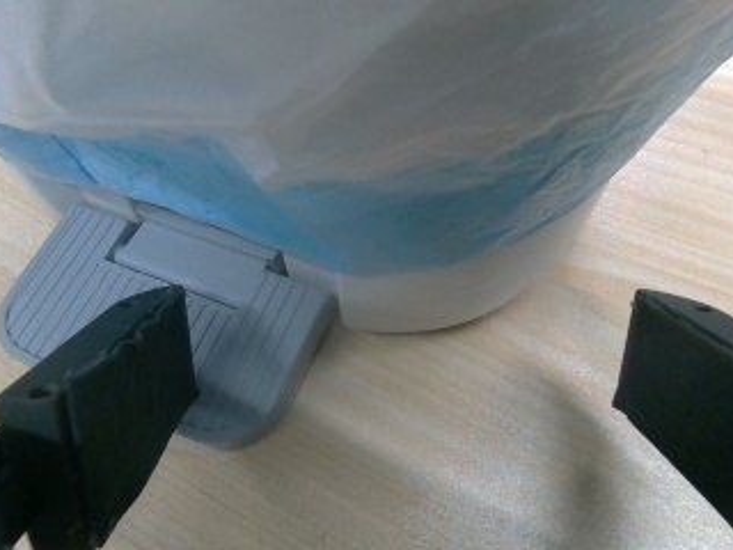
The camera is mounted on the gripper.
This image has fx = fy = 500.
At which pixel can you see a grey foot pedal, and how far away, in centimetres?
column 239, row 365, 10.4 cm
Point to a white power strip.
I can't tell, because I don't see any white power strip.
